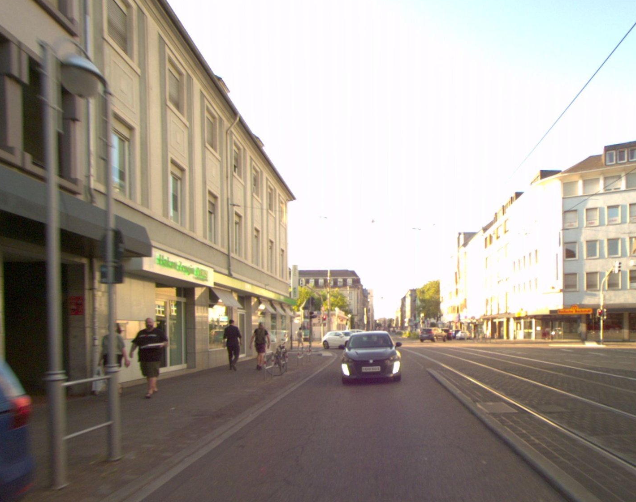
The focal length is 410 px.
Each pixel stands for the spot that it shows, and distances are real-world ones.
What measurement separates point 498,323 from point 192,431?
54.9 m

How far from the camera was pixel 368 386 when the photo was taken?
11.0 metres

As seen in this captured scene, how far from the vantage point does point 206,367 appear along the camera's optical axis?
15.6 m

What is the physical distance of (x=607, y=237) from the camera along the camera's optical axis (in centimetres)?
3571

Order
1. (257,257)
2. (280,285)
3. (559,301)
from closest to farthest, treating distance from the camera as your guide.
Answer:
(257,257) < (280,285) < (559,301)

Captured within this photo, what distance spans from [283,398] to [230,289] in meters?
8.58

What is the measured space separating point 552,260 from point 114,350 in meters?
40.0

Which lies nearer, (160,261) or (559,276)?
(160,261)

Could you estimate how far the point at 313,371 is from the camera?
1566cm

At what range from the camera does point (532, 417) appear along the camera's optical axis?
628cm

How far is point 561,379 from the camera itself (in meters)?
10.6

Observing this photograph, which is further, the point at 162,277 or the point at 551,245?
the point at 551,245

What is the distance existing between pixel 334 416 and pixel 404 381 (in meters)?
4.88

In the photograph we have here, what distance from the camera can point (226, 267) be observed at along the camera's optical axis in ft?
61.4

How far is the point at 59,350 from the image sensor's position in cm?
978

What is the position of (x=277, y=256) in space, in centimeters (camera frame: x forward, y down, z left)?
(2726, 53, 240)

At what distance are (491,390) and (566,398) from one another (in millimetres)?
1796

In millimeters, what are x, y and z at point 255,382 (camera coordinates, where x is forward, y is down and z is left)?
(12712, 4136, 1922)

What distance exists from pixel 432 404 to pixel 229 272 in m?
12.6

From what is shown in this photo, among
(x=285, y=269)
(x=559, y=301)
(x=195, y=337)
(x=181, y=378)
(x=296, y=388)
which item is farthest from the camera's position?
(x=559, y=301)

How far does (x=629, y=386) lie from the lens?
352 inches

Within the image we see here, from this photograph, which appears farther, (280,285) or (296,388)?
(280,285)

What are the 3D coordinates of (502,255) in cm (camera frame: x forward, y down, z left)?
(5411, 42, -2552)
